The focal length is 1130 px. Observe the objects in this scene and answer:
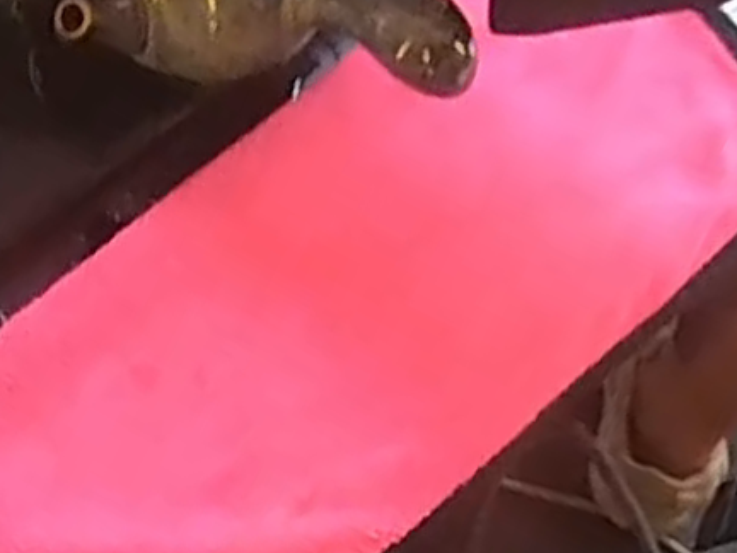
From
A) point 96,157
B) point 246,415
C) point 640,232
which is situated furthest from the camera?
point 96,157

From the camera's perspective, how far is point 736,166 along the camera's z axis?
1.358ft

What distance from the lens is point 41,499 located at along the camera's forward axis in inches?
13.69

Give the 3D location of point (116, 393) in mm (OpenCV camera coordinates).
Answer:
(-83, 38, 365)

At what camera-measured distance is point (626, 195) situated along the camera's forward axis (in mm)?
408

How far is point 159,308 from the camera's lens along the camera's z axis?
1.225 feet

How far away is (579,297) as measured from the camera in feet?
1.287

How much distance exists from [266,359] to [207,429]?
30mm

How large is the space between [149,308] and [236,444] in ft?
0.179

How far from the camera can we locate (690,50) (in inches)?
16.91

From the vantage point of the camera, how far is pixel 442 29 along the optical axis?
1.191 feet

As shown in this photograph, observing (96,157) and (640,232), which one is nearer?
(640,232)

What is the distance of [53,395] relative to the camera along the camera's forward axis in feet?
1.186

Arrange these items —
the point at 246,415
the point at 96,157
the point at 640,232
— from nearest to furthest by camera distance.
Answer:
the point at 246,415 < the point at 640,232 < the point at 96,157

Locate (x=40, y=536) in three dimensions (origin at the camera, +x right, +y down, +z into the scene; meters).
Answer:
(-0.103, 0.082, 0.343)

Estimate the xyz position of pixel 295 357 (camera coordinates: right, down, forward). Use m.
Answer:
(-0.024, 0.027, 0.372)

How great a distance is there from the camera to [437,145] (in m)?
0.398

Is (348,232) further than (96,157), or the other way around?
(96,157)

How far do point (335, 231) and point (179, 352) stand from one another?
0.066 m

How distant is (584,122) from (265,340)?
0.453ft

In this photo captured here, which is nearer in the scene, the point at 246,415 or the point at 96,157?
the point at 246,415

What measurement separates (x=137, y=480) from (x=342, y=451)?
6.7 cm

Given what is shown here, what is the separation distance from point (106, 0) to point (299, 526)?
0.596 ft
